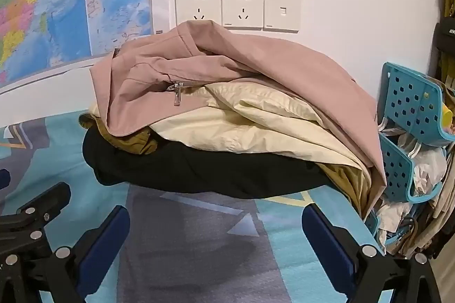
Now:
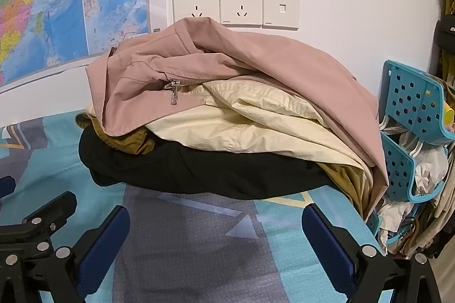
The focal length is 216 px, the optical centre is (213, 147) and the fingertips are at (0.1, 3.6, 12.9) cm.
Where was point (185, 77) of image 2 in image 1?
[188, 79]
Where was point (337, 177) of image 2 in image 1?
[336, 177]
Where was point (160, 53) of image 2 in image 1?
[164, 55]
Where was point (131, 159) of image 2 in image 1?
[135, 159]
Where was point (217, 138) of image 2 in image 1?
[220, 139]
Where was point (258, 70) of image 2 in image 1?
[259, 72]
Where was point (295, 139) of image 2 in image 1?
[295, 140]
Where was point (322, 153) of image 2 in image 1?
[321, 154]
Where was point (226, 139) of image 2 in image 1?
[228, 140]
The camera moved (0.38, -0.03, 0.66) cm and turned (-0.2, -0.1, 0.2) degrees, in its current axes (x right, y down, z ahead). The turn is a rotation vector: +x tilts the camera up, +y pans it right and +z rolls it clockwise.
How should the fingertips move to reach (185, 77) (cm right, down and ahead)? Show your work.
Same point in image 1: (188, 79)
Lens distortion: small
With the camera's turn undone = (188, 79) rotated by (0.2, 0.1, -0.2) degrees = (188, 78)
Parallax in x = 188 - 185 = 3 px, too small to triangulate
Depth: about 25.6 cm
Right of the camera: about -3.4 cm
Down from the camera: about -8.7 cm
From the fingertips = (right, down, depth) - fingertips = (-3.4, -8.7, 25.6) - (0.1, 3.6, 12.9) = (-3.5, -12.3, 12.7) cm
Would the fingertips close on that exact spot? no
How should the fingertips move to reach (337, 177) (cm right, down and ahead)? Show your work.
Same point in image 1: (336, 177)
Lens distortion: too large to triangulate
Depth: about 24.1 cm
Right of the camera: about 15.9 cm
Down from the camera: about 3.8 cm
From the fingertips = (right, down, depth) - fingertips = (15.9, 3.8, 24.1) - (0.1, 3.6, 12.9) = (15.8, 0.2, 11.2) cm
Would the fingertips close on that exact spot? no
